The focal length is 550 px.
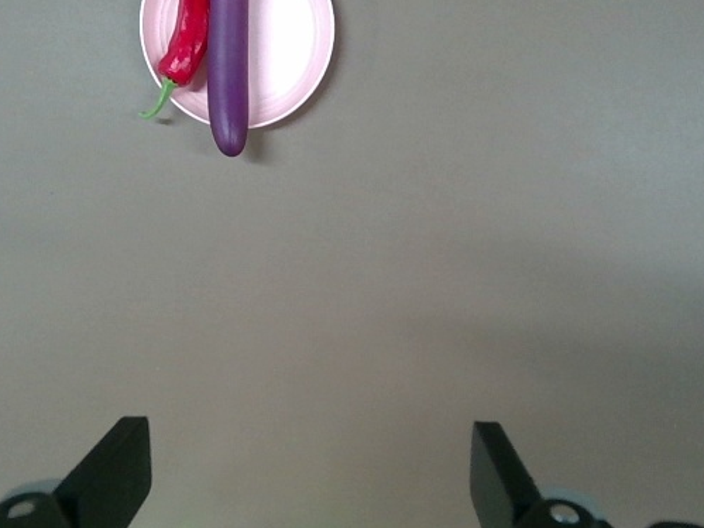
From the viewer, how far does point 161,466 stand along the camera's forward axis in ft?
2.198

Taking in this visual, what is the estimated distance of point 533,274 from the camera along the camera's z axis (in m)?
0.604

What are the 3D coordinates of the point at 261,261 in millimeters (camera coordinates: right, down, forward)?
(-101, -3, 612)

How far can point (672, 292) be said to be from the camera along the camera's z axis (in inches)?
23.69

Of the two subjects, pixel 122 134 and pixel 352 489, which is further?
pixel 352 489

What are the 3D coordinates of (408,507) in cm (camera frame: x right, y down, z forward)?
(6.8, 29.4, 66.8)

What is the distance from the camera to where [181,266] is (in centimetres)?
61.7

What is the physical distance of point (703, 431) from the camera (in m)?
0.632

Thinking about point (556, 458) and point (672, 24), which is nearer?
point (672, 24)

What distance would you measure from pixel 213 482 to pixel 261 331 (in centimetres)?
20.5

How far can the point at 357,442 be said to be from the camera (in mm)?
653

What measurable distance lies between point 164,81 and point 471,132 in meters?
0.322

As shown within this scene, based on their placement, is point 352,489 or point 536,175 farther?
point 352,489

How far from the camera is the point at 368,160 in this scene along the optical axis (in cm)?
58.5

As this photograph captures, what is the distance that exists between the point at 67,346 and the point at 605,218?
630mm

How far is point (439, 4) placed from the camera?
549 mm

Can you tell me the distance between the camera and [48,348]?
643 mm

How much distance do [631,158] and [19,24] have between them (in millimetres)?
667

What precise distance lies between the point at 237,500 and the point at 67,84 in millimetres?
522

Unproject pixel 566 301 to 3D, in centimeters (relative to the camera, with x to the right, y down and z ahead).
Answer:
(23.7, 4.1, 60.8)

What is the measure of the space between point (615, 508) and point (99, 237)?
0.680 m
